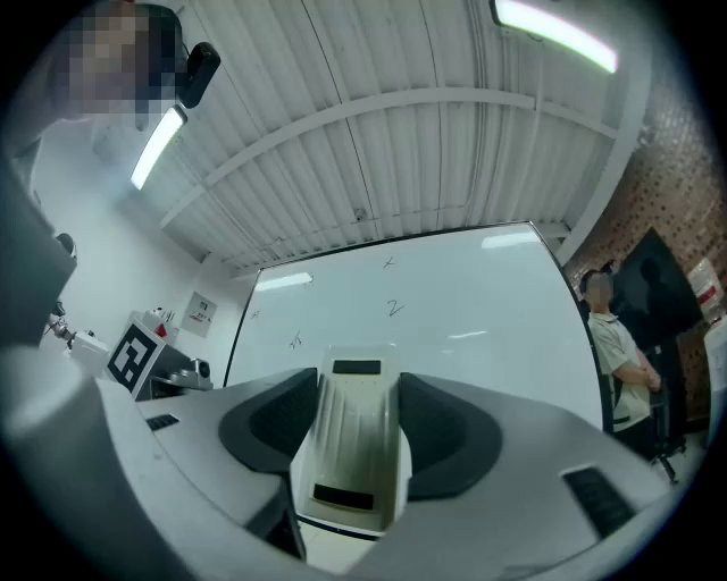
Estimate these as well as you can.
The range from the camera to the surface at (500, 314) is 15 inches.
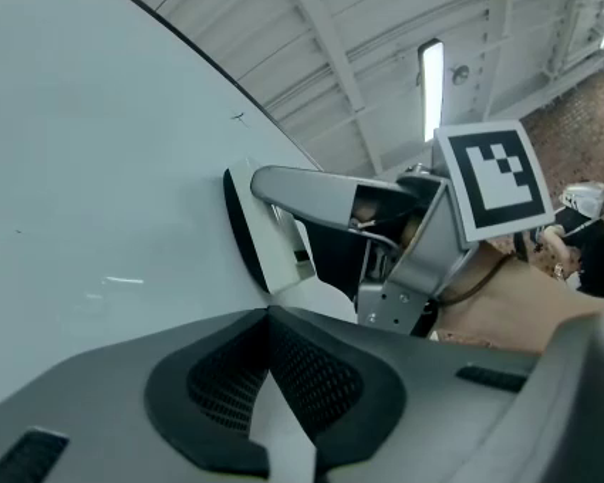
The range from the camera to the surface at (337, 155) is 93 inches.
